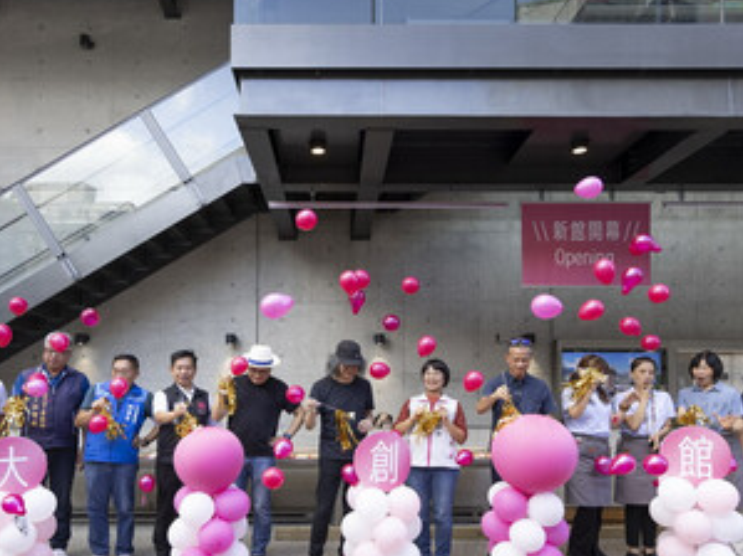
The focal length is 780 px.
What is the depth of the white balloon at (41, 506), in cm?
499.4
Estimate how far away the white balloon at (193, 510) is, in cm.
478.7
